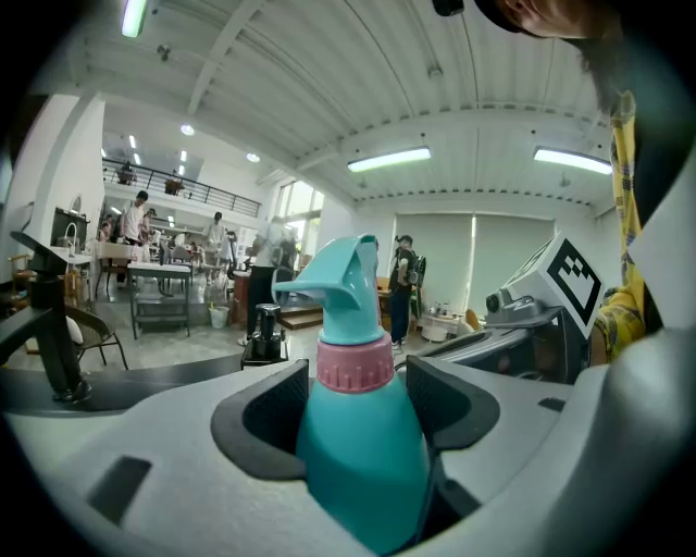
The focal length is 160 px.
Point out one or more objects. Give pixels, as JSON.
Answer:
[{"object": "bottle", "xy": [359, 434]}]

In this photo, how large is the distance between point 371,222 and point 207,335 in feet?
12.698

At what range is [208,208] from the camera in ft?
16.419

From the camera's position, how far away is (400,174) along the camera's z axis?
270.9cm

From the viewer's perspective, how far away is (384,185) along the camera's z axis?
321.0 cm

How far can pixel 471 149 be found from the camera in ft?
5.356

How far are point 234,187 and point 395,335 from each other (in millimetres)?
8062

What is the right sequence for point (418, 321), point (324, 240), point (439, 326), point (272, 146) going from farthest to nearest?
point (324, 240) → point (418, 321) → point (439, 326) → point (272, 146)

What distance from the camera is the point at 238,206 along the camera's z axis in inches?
237.74

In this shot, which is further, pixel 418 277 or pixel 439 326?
pixel 439 326

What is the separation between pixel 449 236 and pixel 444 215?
0.479m

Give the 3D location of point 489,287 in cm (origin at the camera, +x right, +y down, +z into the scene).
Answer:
(272.6, 20.0, 267.5)

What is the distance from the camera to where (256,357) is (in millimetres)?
204

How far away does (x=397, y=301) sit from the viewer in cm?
236.8

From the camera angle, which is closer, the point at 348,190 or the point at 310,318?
the point at 310,318

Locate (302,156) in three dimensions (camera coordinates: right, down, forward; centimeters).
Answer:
(-84.5, -212.3, 242.5)

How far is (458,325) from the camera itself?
2.390 metres

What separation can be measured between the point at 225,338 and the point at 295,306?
1.487 meters
